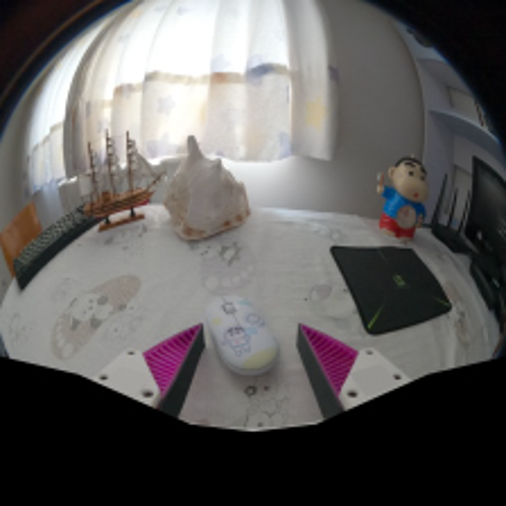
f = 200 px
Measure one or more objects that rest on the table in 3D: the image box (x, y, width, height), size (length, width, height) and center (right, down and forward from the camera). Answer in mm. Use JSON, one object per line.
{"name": "white computer mouse", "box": [206, 296, 74, 79], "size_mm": [101, 54, 27], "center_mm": [-15, 84, 194]}

